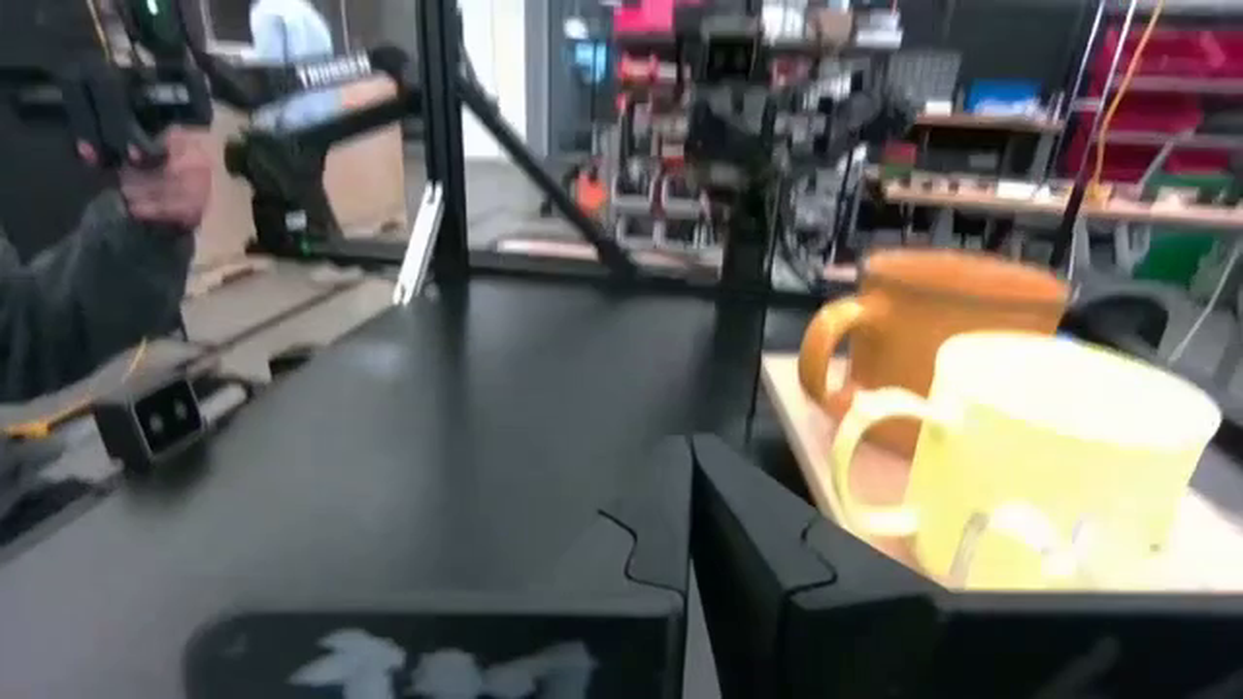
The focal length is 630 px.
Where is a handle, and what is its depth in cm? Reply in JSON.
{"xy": [847, 311], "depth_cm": 32.3}
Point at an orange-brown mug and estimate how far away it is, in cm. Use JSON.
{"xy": [939, 294], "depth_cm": 29.8}
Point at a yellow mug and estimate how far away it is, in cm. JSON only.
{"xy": [1069, 433], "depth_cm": 19.3}
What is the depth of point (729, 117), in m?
0.505
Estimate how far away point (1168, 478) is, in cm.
19.5
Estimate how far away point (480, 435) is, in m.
0.427
